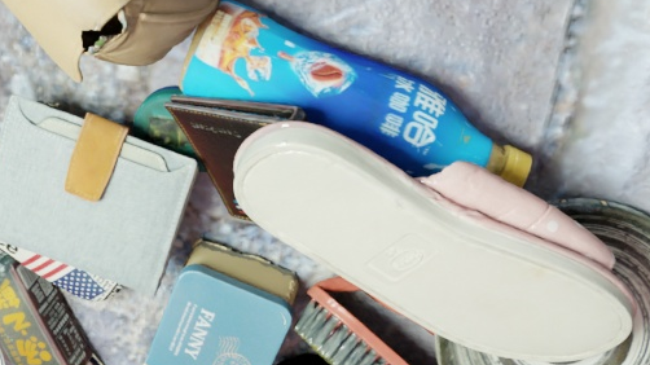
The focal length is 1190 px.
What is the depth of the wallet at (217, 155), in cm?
74.8
